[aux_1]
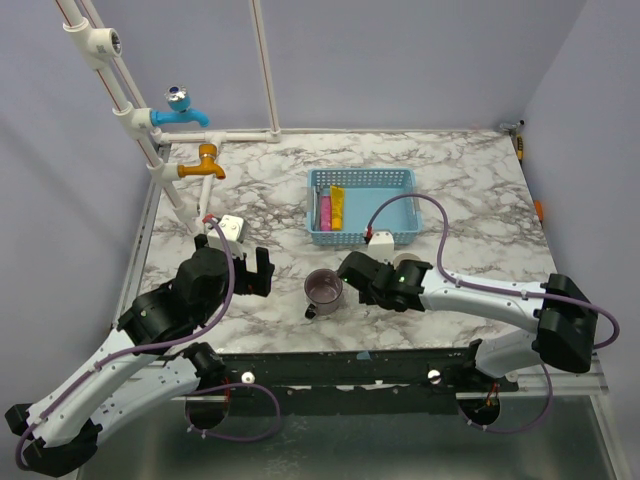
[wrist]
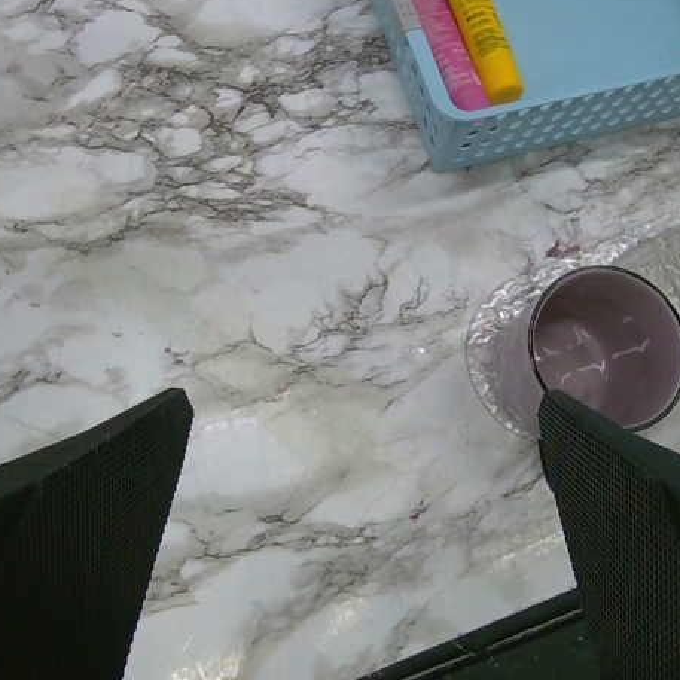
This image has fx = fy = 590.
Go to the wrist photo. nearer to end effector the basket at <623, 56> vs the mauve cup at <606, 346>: the mauve cup
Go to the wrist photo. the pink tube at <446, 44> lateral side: right
